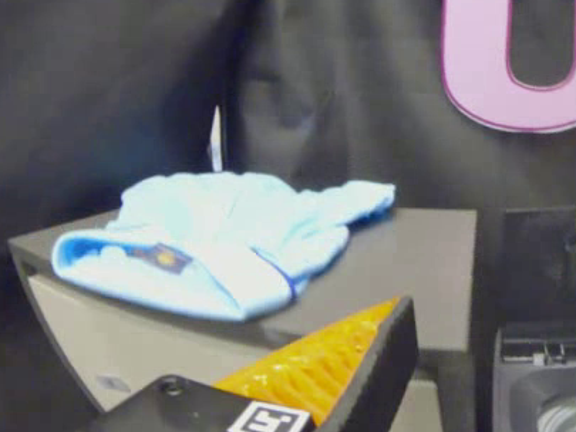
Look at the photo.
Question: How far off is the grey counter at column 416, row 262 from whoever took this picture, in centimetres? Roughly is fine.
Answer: 34 cm

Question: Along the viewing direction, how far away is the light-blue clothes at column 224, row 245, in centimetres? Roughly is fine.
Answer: 32 cm

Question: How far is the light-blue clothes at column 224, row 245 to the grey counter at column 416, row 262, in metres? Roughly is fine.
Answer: 0.14 m

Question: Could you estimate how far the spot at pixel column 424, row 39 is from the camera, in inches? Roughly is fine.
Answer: 24 in

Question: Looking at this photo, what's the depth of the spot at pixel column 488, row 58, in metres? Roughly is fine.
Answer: 0.58 m

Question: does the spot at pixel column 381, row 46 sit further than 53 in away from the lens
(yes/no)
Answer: no

